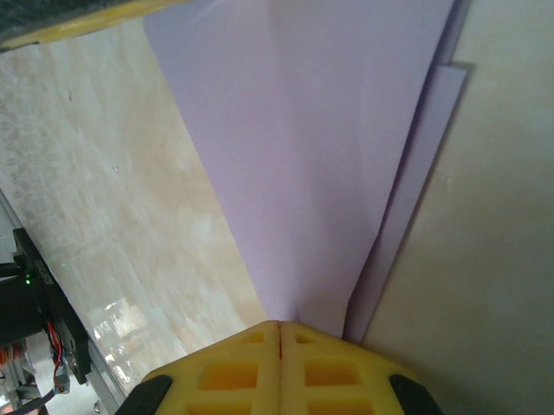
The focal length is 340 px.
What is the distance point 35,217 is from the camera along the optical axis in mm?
326

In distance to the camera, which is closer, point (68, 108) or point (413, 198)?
point (413, 198)

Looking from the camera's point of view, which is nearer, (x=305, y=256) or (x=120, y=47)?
(x=305, y=256)

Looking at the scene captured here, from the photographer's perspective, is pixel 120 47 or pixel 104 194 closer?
pixel 120 47

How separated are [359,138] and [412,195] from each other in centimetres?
1.5

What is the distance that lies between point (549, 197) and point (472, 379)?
0.04 m

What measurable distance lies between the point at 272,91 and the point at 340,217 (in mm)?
34

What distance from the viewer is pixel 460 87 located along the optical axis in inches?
2.12

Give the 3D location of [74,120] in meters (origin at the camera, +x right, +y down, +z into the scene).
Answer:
(-0.111, -0.047, 0.185)

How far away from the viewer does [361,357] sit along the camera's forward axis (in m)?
0.07

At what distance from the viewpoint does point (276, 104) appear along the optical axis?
8.1 cm

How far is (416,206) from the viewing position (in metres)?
0.06

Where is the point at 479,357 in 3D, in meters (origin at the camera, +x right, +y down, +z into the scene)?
(0.037, 0.027, 0.061)

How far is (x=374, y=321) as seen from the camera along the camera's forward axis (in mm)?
76

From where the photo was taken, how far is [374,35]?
61 millimetres

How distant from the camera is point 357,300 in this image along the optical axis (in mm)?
78

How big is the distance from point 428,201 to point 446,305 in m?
0.02

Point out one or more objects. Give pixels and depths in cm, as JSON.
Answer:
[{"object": "folded lavender paper", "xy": [303, 146], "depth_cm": 7.9}, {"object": "marbled bench", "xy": [95, 191], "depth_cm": 18.6}]
